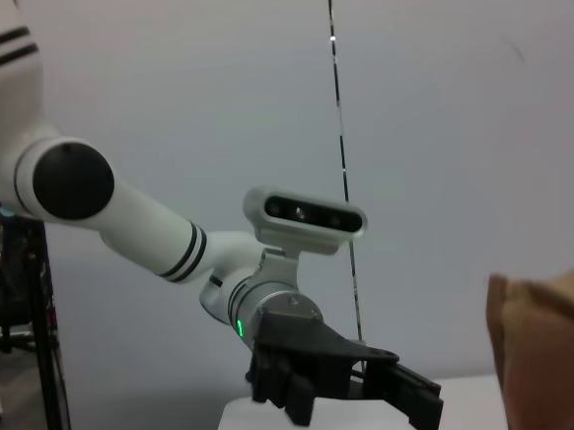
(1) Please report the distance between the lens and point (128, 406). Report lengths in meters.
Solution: 0.844 m.
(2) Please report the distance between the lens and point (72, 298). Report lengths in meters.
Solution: 0.829 m.
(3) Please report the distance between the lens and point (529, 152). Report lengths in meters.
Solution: 0.799 m.
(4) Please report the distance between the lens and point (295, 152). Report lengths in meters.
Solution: 0.807 m.
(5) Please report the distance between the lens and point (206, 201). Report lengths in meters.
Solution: 0.815 m.
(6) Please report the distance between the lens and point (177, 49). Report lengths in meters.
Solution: 0.794 m.
